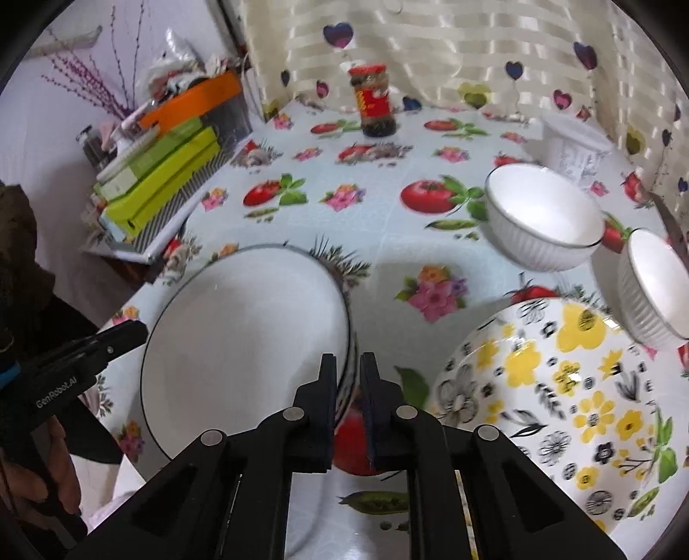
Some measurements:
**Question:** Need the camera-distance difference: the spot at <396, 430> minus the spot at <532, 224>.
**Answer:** -141 mm

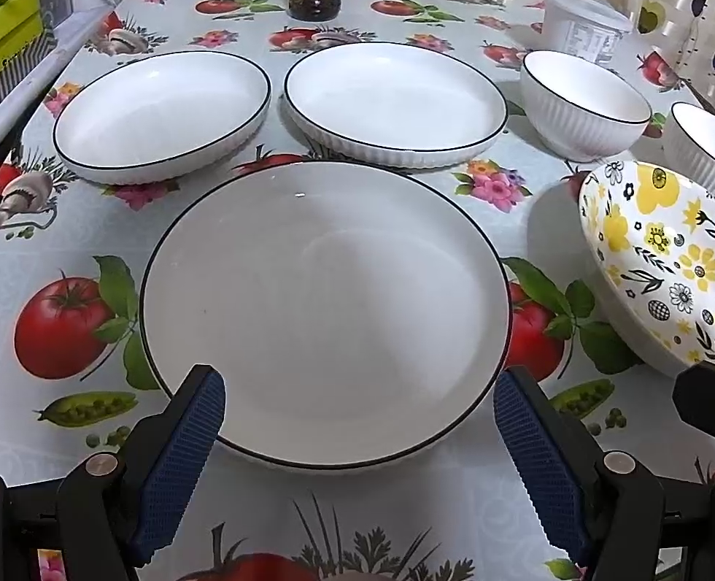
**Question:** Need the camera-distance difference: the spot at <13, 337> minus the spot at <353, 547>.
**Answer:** 38 mm

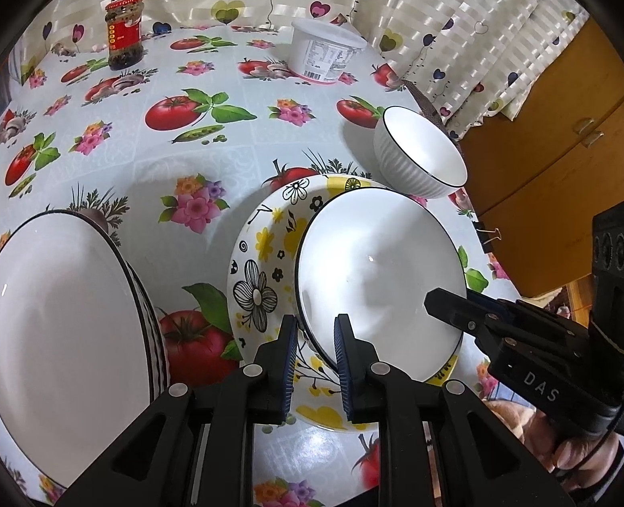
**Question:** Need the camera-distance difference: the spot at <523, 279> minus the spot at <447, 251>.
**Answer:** 546 mm

